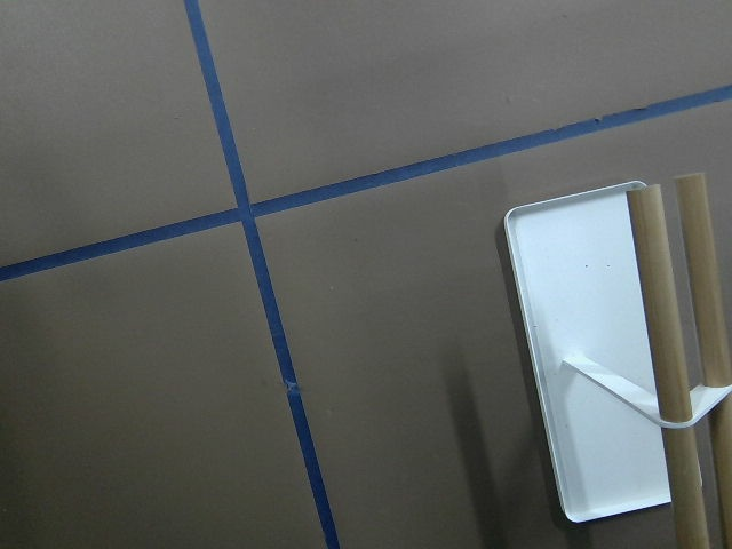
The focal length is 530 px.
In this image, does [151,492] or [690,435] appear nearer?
[690,435]

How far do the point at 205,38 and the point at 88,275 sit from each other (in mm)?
195

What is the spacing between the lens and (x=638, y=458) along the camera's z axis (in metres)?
0.405

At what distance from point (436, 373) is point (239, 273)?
0.545ft

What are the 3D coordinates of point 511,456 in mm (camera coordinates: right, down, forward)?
(111, 137, 407)

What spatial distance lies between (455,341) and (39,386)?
318mm

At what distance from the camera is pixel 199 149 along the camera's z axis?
15.47 inches

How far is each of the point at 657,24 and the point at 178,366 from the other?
435 millimetres

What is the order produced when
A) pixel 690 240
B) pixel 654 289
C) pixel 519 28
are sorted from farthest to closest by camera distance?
pixel 519 28
pixel 690 240
pixel 654 289

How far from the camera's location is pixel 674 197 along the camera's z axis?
1.293ft

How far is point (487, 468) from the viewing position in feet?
1.336

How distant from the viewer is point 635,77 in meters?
0.389

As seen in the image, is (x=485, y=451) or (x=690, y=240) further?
(x=485, y=451)

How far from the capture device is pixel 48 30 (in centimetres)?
38.7

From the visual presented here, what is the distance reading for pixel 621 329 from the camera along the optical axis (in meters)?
0.399

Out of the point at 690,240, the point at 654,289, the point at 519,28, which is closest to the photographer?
the point at 654,289

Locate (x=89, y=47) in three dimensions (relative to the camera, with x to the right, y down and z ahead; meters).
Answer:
(-0.203, -0.169, 0.388)

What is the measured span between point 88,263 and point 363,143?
0.224m

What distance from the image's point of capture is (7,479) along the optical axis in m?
0.408

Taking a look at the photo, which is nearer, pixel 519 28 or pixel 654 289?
pixel 654 289

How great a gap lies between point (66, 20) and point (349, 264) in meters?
0.273

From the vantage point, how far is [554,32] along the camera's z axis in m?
0.387

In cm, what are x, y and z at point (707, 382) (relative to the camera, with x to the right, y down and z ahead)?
(19.3, 6.0, 30.1)
